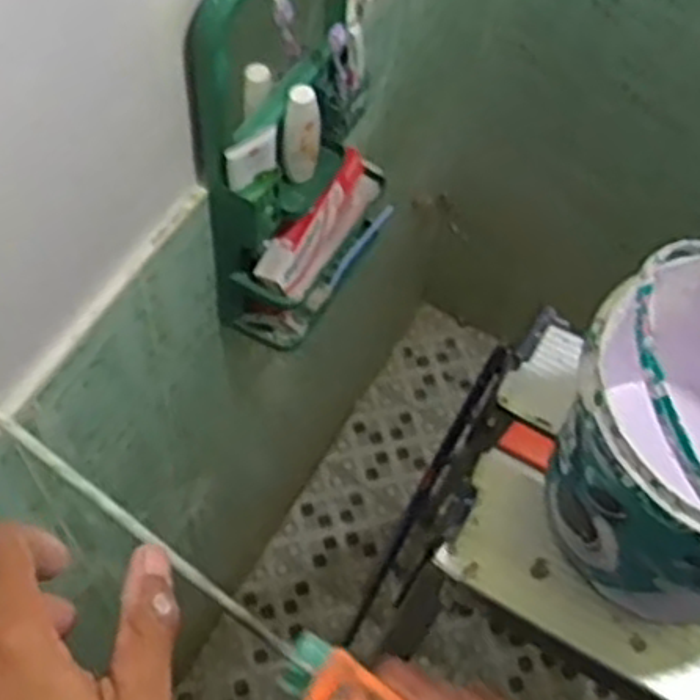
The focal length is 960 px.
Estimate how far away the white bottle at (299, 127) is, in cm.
106.5
